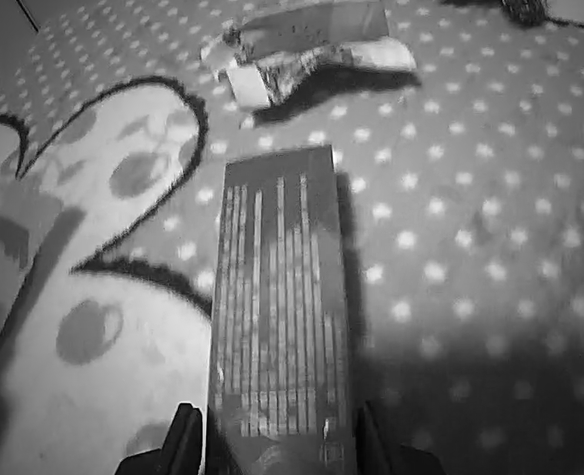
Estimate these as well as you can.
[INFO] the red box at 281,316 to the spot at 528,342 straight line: 8.0cm
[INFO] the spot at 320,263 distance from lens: 13.7cm
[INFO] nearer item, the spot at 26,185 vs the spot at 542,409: the spot at 542,409
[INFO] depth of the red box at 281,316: 12.8cm
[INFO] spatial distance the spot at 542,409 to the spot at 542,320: 3.0cm
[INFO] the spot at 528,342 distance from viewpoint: 13.6cm
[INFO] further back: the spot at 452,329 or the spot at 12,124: the spot at 12,124
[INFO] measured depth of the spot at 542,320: 13.9cm
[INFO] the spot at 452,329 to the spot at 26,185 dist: 17.9cm
